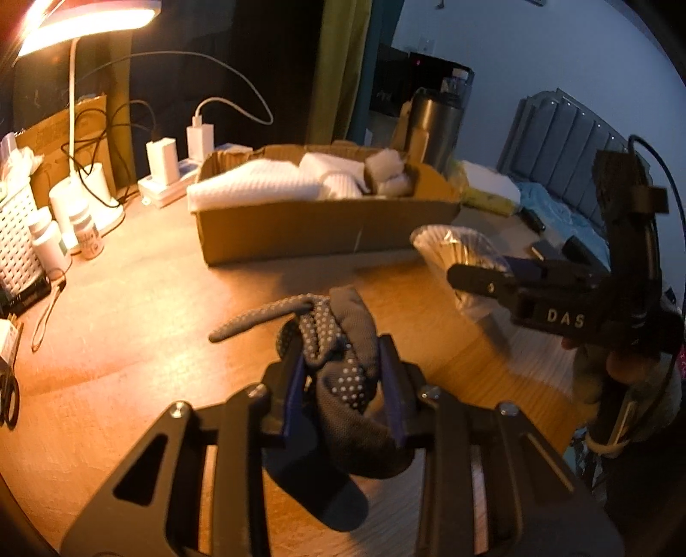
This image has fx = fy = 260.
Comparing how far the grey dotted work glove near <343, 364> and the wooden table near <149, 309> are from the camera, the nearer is the grey dotted work glove.
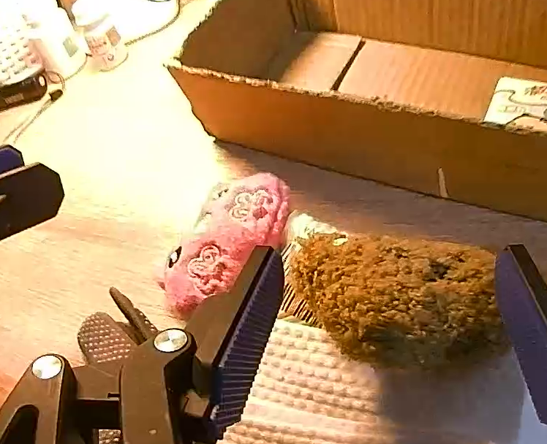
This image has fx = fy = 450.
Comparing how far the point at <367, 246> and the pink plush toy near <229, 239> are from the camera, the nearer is the point at <367, 246>.
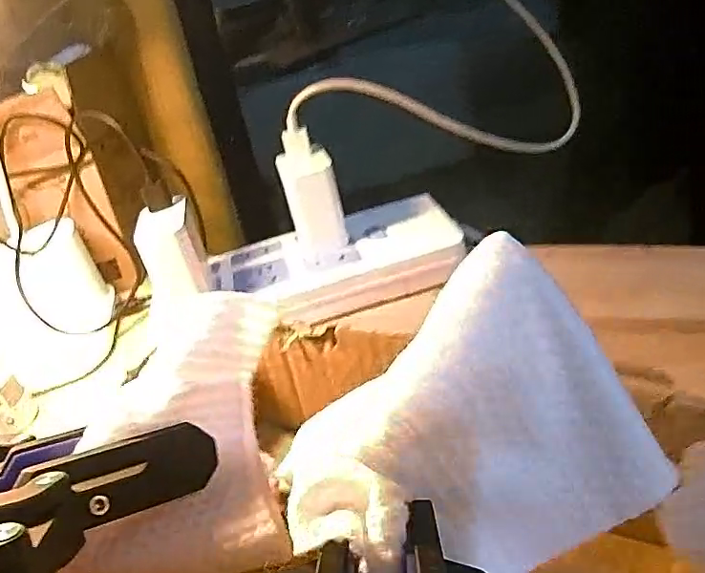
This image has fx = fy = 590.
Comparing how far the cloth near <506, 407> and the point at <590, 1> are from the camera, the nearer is the cloth near <506, 407>.
